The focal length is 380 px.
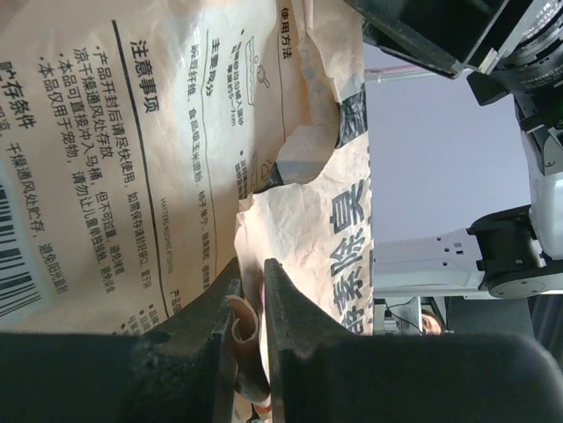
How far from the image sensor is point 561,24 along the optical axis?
200mm

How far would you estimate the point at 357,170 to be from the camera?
0.566 feet

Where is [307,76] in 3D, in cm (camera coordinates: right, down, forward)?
(1.0, -5.3, 14.9)

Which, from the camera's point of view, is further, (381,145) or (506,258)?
(381,145)

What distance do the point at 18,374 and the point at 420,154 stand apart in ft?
2.688

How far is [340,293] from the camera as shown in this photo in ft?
0.633

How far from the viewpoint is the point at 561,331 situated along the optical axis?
3241mm

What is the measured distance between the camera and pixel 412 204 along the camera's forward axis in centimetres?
83.8

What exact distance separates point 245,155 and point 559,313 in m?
3.971

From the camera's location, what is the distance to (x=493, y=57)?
164 millimetres

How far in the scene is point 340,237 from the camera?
18.0 cm

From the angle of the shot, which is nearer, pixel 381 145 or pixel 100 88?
pixel 100 88

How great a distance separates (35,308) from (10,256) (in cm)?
2.1

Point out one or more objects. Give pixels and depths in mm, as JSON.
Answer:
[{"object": "printed paper", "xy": [106, 132], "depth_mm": 101}]

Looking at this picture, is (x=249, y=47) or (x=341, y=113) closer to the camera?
(x=249, y=47)

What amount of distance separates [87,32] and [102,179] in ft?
0.125

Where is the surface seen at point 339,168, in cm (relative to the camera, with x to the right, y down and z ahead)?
(2.5, -1.8, 16.5)

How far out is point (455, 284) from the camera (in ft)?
1.552
